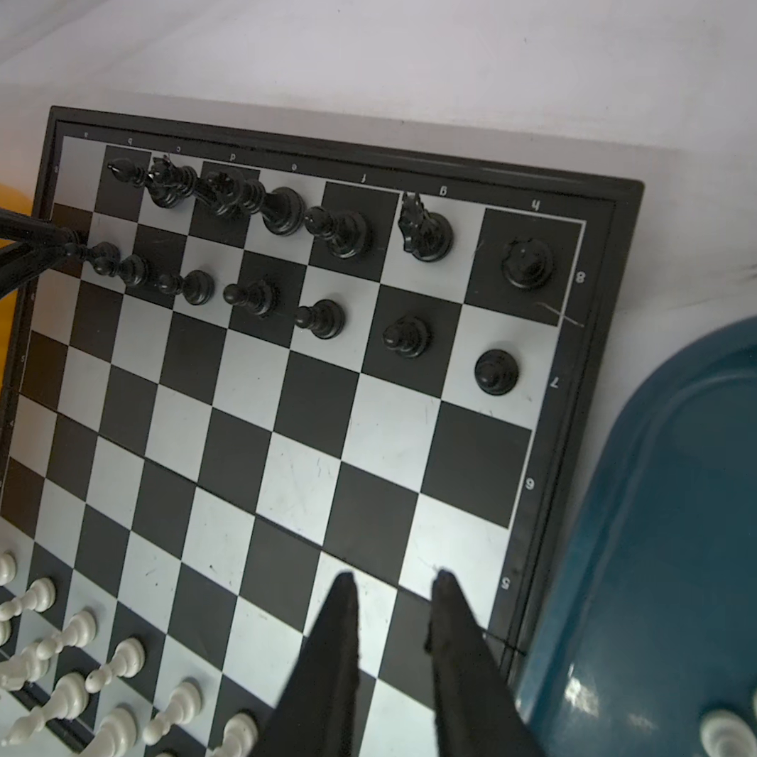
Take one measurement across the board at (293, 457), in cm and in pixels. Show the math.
Actual size ~ 23.8 cm
Edges: (250, 712), (347, 144)
Size in pixels = sqrt((347 - 250)**2 + (712 - 144)**2) = 576 px
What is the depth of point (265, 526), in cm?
21.3
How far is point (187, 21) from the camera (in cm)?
26.8
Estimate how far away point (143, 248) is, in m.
0.247
